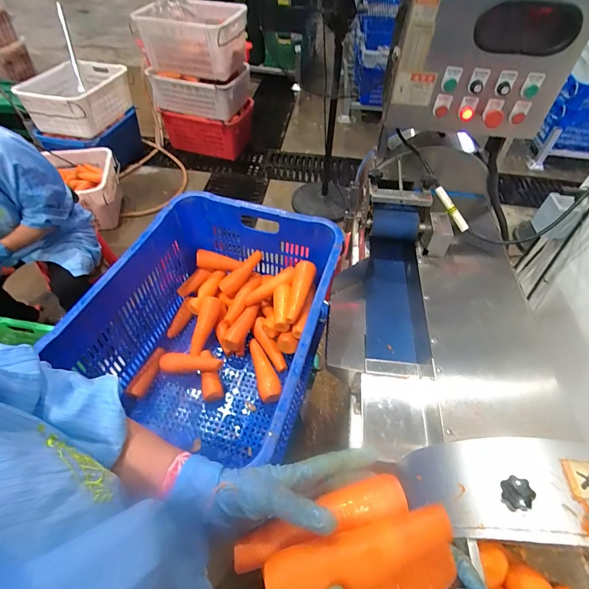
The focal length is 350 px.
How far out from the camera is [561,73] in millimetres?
736

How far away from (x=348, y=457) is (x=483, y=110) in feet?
2.79

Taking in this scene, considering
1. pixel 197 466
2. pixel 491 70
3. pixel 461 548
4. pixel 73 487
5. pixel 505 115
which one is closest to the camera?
pixel 73 487

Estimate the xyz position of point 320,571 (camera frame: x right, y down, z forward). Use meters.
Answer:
(0.020, 0.215, 0.272)

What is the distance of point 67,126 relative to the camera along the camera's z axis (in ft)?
7.22

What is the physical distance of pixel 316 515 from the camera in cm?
28.1

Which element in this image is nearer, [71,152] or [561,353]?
[561,353]

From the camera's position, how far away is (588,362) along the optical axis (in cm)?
107.9

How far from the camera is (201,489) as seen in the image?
0.31m

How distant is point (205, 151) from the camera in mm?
2654

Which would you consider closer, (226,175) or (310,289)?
(310,289)

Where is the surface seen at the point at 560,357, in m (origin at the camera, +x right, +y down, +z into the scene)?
(0.924, 0.217, 1.198)

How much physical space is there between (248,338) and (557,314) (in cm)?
108.5

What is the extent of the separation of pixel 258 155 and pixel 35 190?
1838 millimetres

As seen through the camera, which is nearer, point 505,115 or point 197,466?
point 197,466

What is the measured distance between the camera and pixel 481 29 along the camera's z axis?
714 millimetres

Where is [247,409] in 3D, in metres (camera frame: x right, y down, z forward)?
(-0.110, 0.268, 0.817)

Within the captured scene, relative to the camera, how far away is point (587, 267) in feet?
3.52

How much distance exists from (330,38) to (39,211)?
1250 mm

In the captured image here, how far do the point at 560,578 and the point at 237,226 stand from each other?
869 millimetres

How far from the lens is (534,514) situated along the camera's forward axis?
436 mm

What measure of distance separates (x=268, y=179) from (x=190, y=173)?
0.55m

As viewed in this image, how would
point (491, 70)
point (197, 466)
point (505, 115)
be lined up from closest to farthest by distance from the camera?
1. point (197, 466)
2. point (491, 70)
3. point (505, 115)
